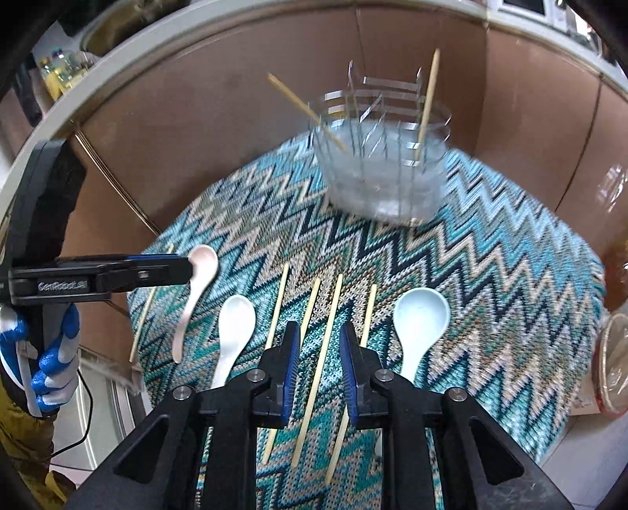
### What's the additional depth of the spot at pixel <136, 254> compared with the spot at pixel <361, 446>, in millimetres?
Around 270 mm deeper.

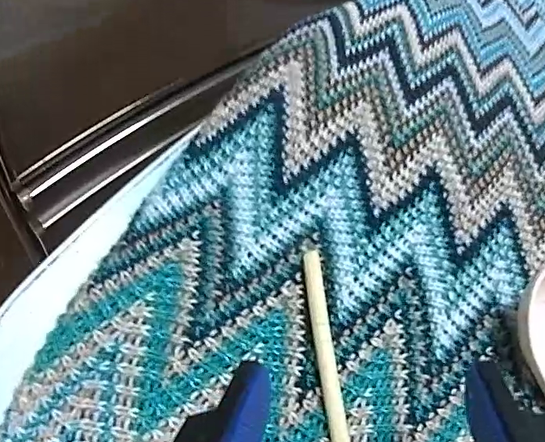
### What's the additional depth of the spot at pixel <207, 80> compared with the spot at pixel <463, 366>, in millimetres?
Around 123 mm deeper.

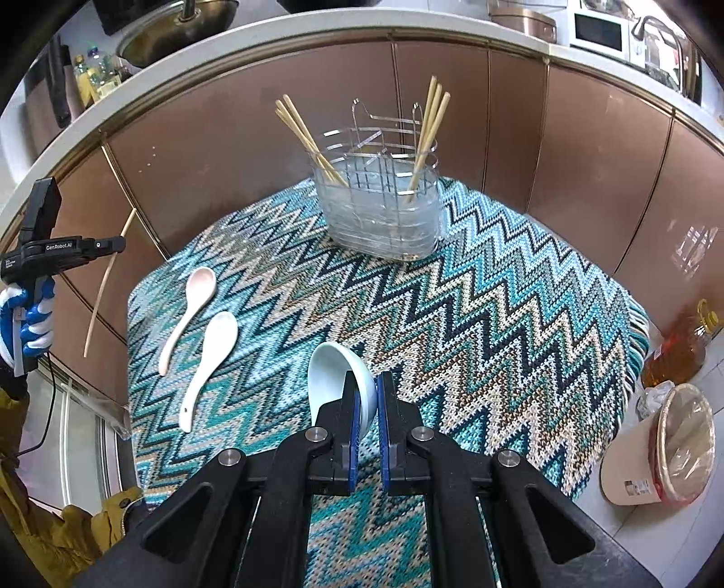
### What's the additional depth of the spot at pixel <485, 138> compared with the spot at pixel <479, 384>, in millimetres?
Around 424 mm deeper.

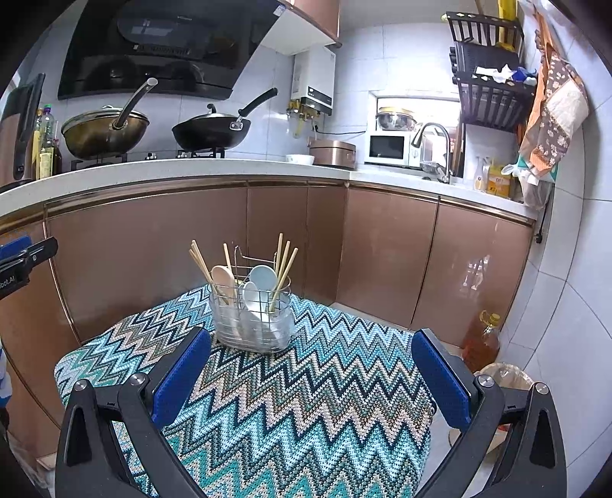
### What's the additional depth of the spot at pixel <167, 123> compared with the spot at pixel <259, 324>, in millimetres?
Around 440 mm deeper.

